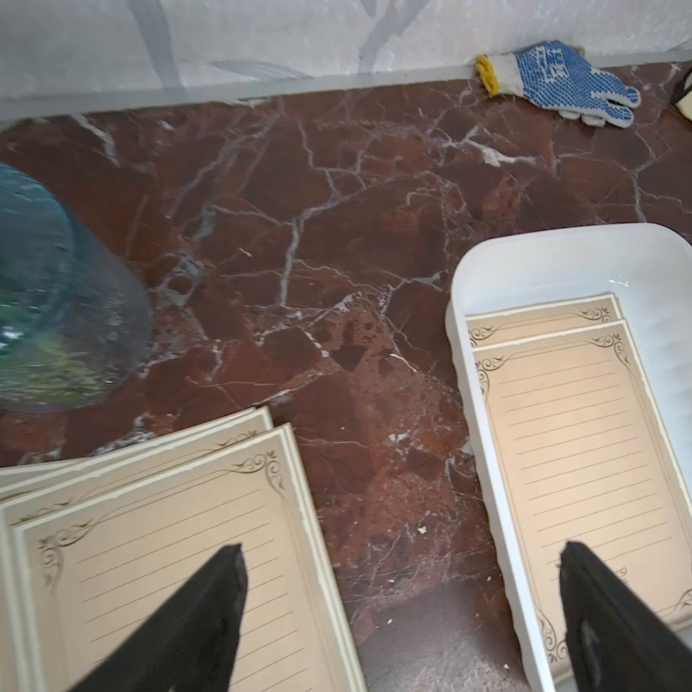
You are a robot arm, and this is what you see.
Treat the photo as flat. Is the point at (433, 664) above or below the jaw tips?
below
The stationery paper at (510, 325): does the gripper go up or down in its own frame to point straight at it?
down
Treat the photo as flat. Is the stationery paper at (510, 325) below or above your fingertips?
above
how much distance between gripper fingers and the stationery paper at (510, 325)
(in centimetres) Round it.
31
